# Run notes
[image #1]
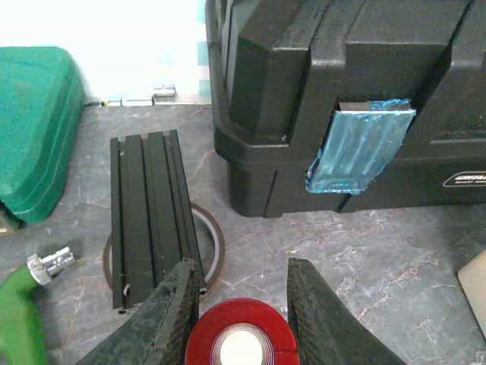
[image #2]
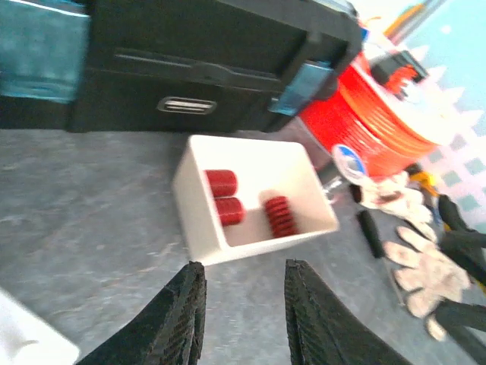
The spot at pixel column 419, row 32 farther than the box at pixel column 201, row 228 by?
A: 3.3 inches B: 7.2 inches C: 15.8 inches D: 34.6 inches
C: 15.8 inches
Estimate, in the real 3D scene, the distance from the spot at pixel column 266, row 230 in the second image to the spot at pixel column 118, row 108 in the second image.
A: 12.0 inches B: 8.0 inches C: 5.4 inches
B: 8.0 inches
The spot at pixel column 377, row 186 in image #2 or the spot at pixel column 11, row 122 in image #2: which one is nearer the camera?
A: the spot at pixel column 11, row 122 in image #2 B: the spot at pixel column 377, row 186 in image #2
A: the spot at pixel column 11, row 122 in image #2
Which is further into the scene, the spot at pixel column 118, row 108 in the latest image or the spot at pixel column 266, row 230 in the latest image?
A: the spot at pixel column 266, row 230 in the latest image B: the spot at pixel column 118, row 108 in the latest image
A: the spot at pixel column 266, row 230 in the latest image
